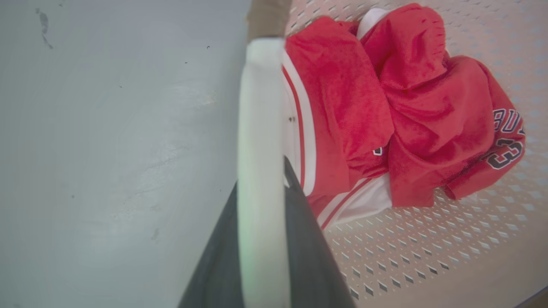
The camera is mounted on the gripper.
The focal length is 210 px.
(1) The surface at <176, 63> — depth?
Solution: 27.8 cm
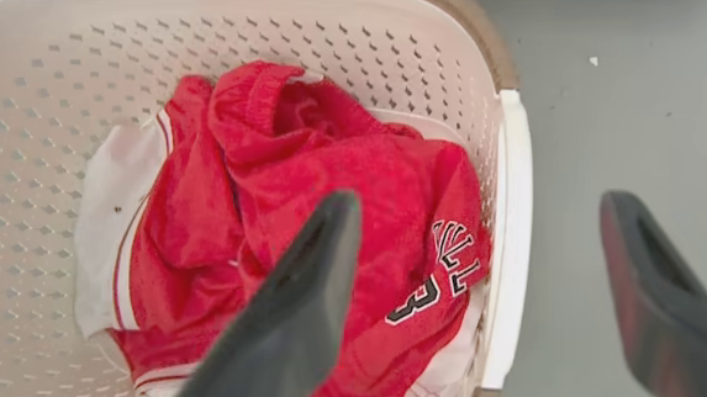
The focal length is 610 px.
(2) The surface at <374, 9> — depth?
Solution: 31.1 cm
